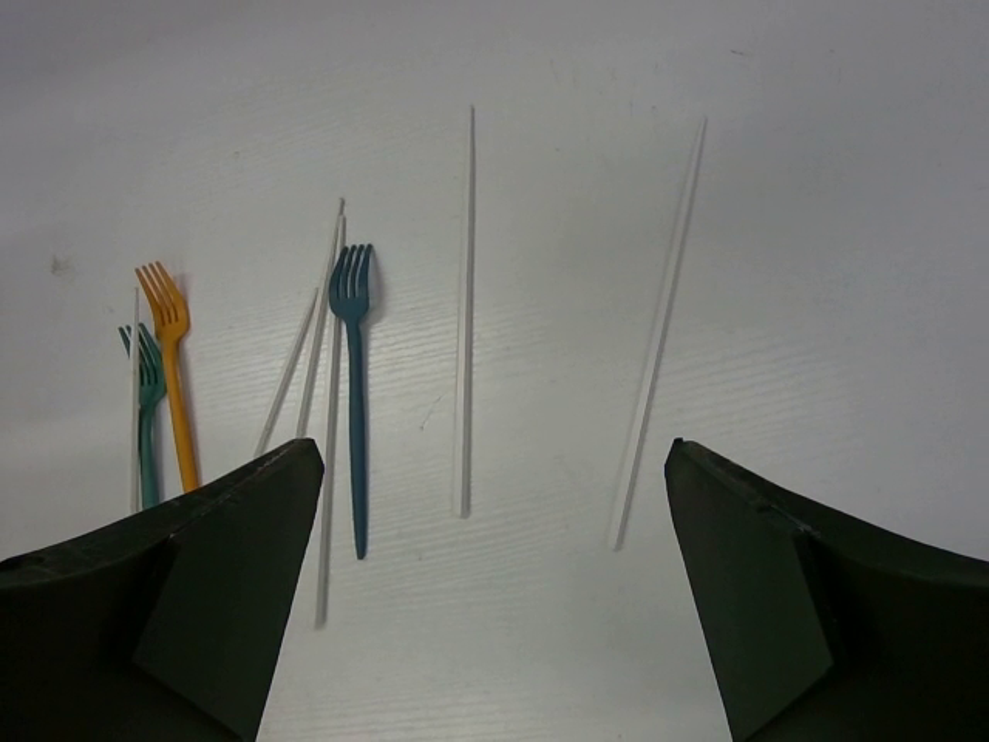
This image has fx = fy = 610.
Input: Which side of the orange fork near x=175, y=373 is the inner side, facing the blue fork near x=353, y=394, in the image, left or right?
A: left B: right
Output: B: right
Input: Printed on a clear overhead transparency and flipped over, which side of the teal fork near x=147, y=408 would the blue fork near x=353, y=394 show up on, left or right?
A: left B: right
Output: A: left
Input: If the teal fork near x=147, y=408 were moved farther out on its current side of the gripper, which way would it go in the image, right or left?
A: left B: right
Output: A: left
